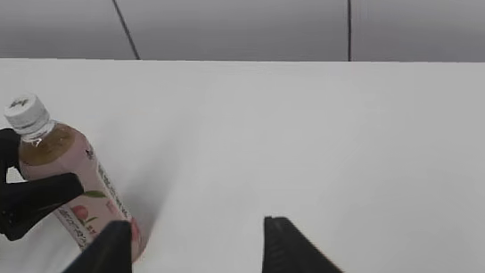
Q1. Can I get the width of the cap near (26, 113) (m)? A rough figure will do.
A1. Close to 0.03 m.

